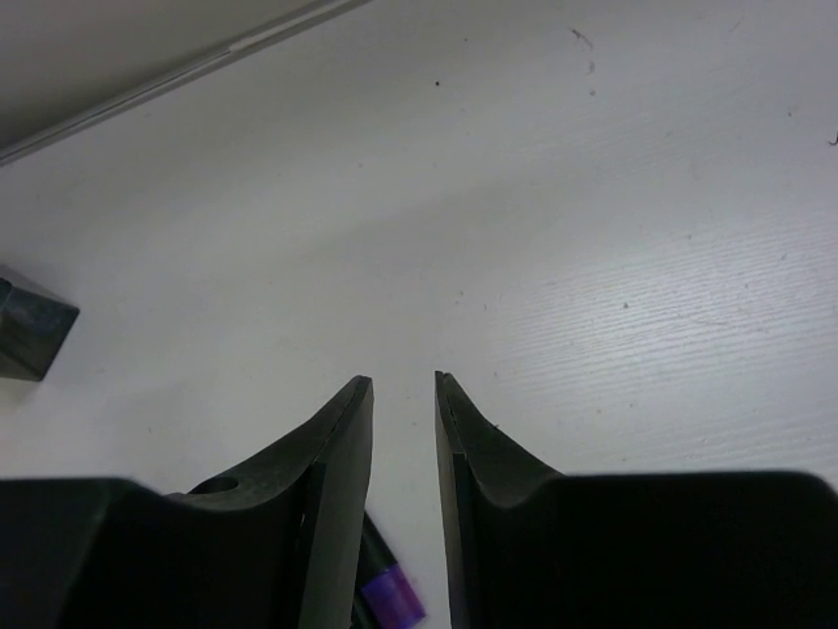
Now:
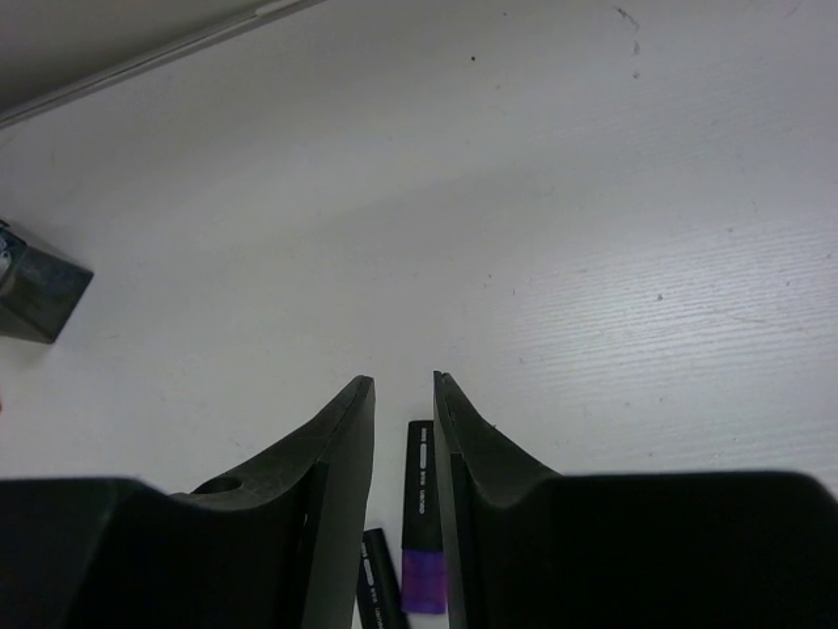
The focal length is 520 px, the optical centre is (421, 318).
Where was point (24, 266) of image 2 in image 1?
[10, 306]
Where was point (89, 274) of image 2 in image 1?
[75, 311]
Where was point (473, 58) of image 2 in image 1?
[437, 82]
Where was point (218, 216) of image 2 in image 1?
[198, 248]
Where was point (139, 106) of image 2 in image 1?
[119, 145]
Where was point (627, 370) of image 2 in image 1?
[598, 378]
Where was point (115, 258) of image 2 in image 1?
[101, 294]
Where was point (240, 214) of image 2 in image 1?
[220, 244]
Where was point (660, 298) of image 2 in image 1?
[626, 306]
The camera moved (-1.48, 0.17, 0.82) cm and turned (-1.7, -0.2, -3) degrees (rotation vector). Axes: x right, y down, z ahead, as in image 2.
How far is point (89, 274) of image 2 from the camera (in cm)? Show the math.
In image 1: (75, 311)
Lens distortion: small
With the camera's turn undone = (75, 311) rotated by (1.7, 0.2, 3) degrees = (78, 278)
Disparity in x = 78 - 89 = -11 px
Pixels from centre = 78 - 421 = -343 px
Depth = (focal length * move right - pixels from centre * move ahead) / disparity = (520 * (-1.48) - (-343) * 0.82) / (-11) = (-769.6 - (-281.26)) / (-11) = -488.34 / (-11) = 44.4 cm
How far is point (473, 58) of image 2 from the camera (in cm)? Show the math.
In image 1: (437, 82)
Lens distortion: small
With the camera's turn undone = (437, 82) rotated by (1.7, 0.2, 3) degrees = (452, 64)
Disparity in x = 452 - 473 = -21 px
Pixels from centre = 452 - 421 = 31 px
Depth = (focal length * move right - pixels from centre * move ahead) / disparity = (520 * (-1.48) - 31 * 0.82) / (-21) = (-769.6 - 25.42) / (-21) = -795.02 / (-21) = 37.9 cm
